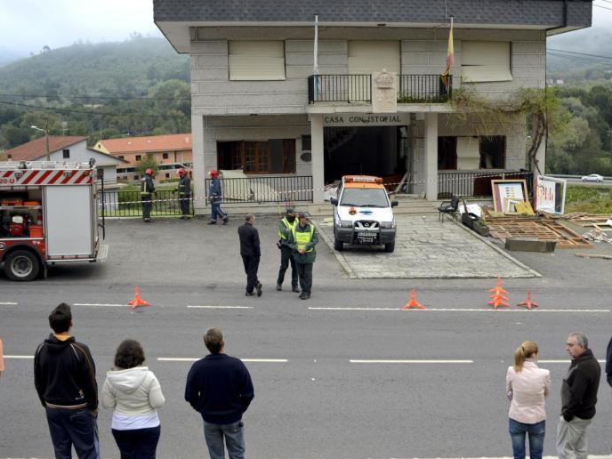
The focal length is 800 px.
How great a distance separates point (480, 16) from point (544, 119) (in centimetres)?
495

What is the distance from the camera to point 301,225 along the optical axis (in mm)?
17348

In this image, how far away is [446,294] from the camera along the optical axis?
60.6ft

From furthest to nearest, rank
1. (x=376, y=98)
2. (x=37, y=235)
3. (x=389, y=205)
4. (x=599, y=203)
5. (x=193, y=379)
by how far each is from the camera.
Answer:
(x=599, y=203), (x=376, y=98), (x=389, y=205), (x=37, y=235), (x=193, y=379)

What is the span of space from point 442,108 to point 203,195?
31.7 feet

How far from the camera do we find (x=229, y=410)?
283 inches

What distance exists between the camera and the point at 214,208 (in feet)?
90.3

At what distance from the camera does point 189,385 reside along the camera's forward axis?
7232 mm

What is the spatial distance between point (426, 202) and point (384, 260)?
9368 mm

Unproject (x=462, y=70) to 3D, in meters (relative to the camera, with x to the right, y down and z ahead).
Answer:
(6.29, -6.40, 31.80)

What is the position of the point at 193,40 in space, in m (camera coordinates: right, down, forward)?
(-4.17, -7.02, 29.76)

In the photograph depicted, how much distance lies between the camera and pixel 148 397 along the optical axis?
6920 mm

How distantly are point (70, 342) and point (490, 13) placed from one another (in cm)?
2620

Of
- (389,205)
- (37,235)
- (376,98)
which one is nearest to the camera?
(37,235)

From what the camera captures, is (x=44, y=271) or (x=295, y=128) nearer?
(x=44, y=271)

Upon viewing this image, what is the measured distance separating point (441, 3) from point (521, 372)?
24.3 metres

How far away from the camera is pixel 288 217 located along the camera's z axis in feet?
57.9

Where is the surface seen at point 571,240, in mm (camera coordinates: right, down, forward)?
(8433, 353, 24953)

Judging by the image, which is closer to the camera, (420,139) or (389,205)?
(389,205)

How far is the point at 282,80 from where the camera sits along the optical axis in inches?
1199

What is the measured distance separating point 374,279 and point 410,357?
7.24m

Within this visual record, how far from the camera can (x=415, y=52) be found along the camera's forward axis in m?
31.6

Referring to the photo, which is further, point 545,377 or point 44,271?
point 44,271
